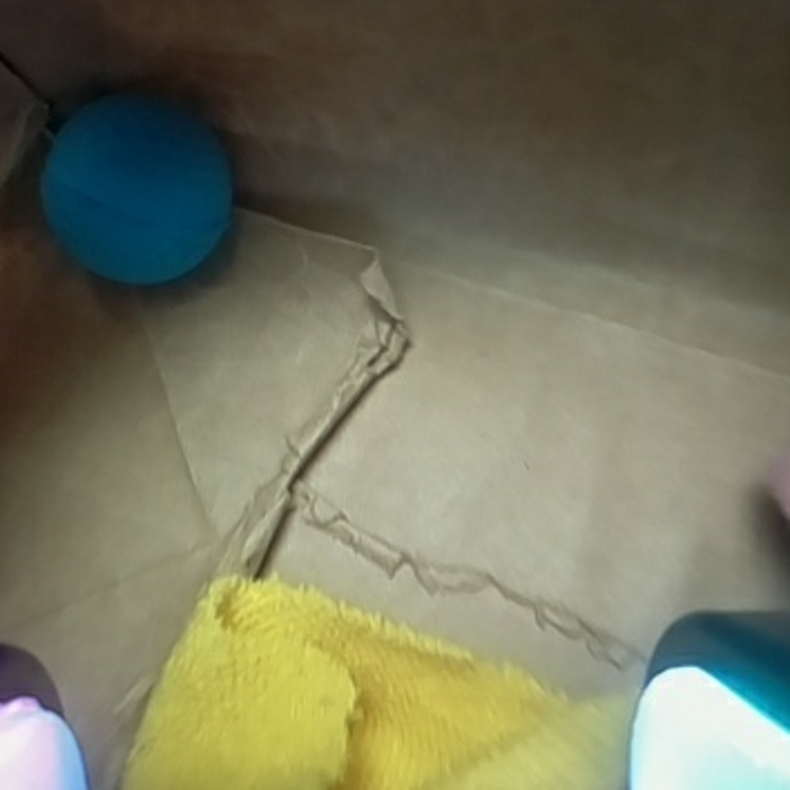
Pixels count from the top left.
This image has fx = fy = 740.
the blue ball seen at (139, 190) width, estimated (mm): 41
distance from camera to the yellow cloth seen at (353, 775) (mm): 98
